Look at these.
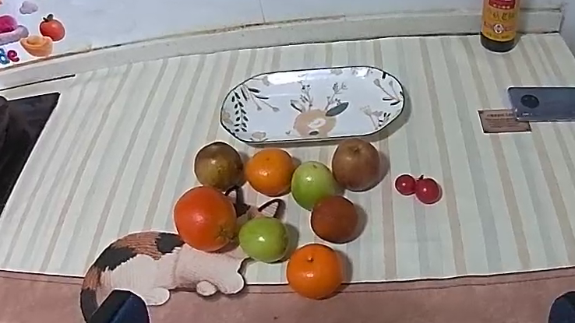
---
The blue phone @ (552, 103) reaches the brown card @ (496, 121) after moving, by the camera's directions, 97 mm left, 30 mm down and 8 mm back.
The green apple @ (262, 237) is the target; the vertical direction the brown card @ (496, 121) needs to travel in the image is down.
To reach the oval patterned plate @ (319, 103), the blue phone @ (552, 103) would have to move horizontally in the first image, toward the left.
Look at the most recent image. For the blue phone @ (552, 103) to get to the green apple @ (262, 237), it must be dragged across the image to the left.
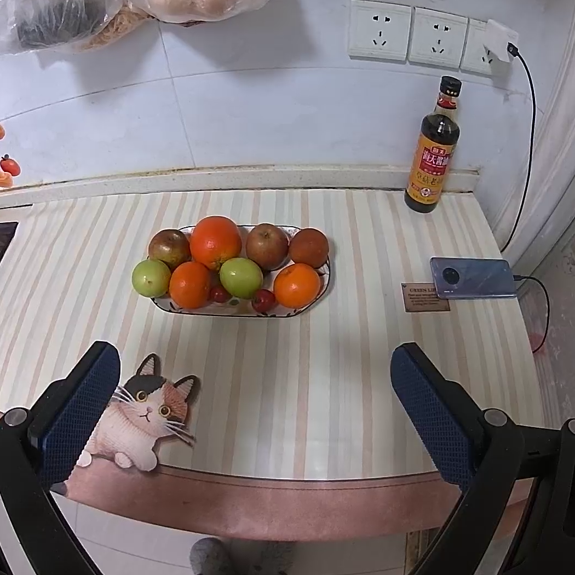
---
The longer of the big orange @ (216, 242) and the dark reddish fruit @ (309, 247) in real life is the big orange.
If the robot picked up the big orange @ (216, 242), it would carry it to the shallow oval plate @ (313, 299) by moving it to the right in the frame.
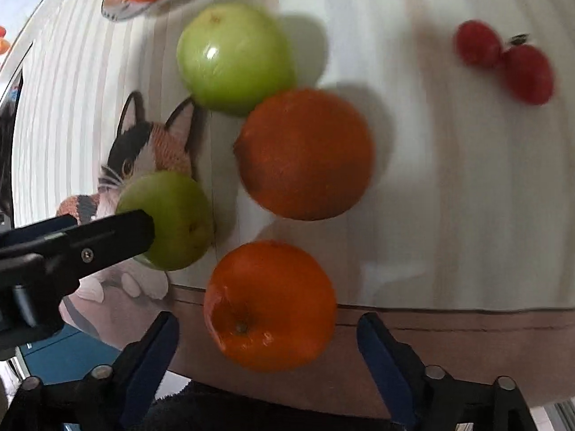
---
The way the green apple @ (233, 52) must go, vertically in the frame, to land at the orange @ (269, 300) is down.
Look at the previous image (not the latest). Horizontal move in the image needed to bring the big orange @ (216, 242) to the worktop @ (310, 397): right.
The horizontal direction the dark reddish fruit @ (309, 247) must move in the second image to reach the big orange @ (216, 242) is left.
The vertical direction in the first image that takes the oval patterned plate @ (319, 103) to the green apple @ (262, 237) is down.
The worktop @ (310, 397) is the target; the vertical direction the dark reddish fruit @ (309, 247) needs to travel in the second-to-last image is down.
